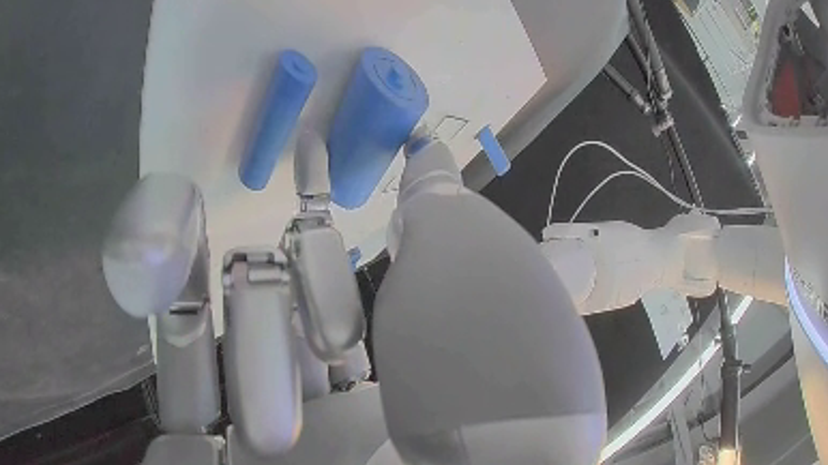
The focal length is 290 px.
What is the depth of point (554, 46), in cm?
22.5
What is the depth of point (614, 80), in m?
0.513
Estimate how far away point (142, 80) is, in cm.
7.1
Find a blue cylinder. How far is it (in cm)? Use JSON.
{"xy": [290, 84], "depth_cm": 9.4}
